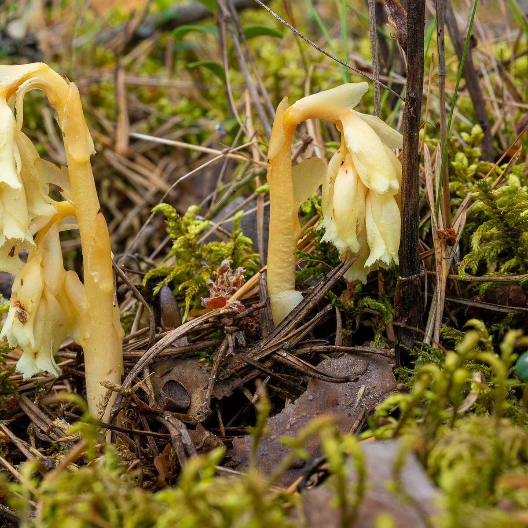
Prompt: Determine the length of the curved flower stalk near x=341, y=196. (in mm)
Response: Probably 59 mm.

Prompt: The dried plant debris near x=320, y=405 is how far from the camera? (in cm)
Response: It's roughly 16.5 cm from the lens.

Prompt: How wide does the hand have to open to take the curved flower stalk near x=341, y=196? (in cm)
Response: Best guess: 3.1 cm.

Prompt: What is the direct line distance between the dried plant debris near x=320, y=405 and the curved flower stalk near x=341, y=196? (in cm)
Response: I'd say 4.8 cm.

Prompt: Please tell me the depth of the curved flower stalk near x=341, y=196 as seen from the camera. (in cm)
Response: I'd say 16.3 cm.

